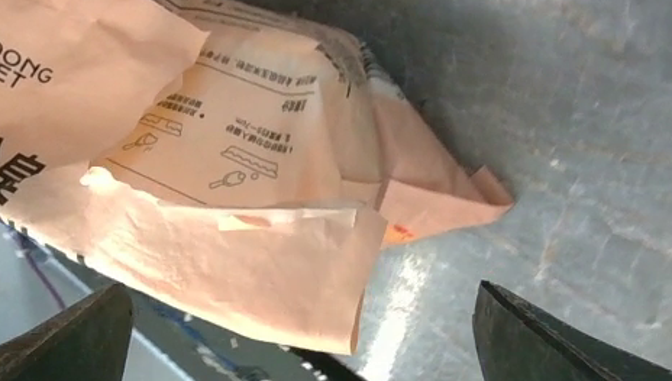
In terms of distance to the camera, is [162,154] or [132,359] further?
[132,359]

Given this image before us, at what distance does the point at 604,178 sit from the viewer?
248 mm

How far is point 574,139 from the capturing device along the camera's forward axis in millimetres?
250

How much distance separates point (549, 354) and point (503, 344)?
0.081 ft

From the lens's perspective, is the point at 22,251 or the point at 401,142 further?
the point at 22,251

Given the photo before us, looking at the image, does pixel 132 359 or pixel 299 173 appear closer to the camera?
pixel 299 173

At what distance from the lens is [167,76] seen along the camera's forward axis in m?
0.233

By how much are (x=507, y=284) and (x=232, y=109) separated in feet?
0.507

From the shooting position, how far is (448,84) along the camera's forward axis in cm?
27.4

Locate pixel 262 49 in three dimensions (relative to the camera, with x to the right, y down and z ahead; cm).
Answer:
(-2.8, -5.2, 23.5)

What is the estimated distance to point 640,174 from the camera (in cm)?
23.9

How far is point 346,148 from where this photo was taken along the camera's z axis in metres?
0.228

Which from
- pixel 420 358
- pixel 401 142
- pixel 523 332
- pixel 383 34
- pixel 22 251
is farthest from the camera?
pixel 22 251

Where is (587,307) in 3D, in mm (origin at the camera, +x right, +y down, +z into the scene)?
(109, 51, 274)

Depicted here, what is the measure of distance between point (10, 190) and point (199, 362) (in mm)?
320

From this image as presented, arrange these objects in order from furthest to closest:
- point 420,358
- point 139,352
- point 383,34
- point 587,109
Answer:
point 139,352 > point 420,358 > point 383,34 > point 587,109

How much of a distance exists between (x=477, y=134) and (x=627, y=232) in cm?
7.2

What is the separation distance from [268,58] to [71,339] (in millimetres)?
146

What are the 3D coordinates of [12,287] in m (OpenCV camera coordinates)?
(-0.383, 0.115, 0.713)

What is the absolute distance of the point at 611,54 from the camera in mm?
230

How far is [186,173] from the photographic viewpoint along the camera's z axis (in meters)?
0.214

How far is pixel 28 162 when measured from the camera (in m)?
0.220

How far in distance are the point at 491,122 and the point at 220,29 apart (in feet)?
0.386
